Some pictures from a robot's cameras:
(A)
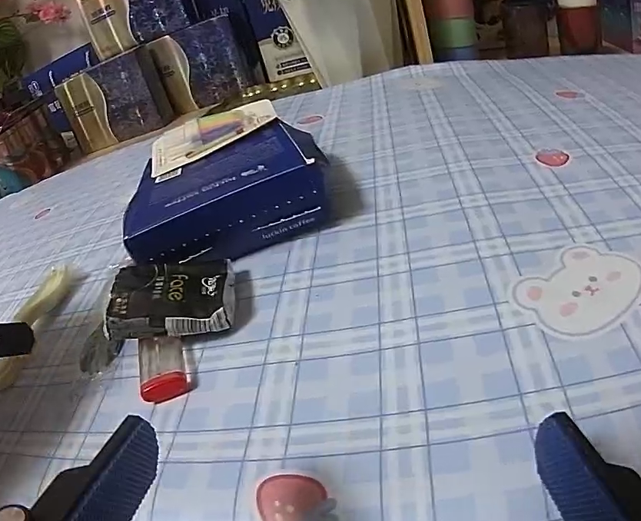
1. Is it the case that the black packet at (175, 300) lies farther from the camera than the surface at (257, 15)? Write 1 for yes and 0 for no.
0
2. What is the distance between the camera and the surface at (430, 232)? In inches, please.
10.0
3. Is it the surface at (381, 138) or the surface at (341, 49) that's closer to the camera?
surface at (381, 138)
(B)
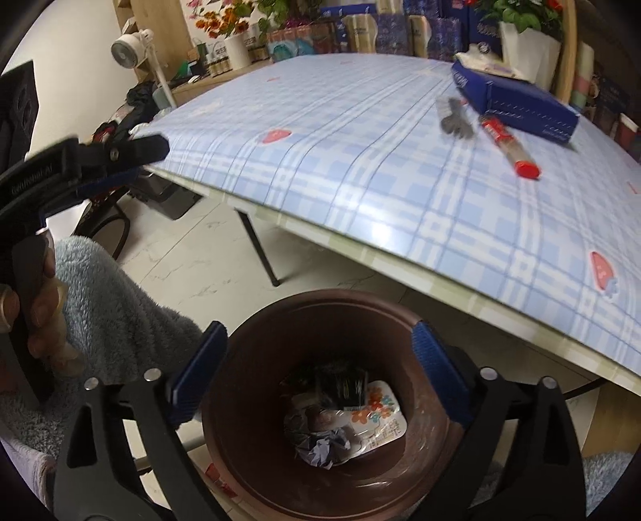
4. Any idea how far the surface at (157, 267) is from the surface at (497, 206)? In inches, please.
39.9
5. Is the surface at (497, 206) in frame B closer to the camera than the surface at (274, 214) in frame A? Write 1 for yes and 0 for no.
1
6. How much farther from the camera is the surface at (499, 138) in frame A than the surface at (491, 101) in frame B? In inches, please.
7.4
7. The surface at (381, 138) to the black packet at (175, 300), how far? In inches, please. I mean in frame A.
9.5
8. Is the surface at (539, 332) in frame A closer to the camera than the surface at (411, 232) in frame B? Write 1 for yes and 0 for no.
0
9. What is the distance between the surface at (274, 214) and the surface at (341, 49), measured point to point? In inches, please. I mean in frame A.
16.6
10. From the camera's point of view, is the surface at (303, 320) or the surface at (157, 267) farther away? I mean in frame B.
surface at (157, 267)
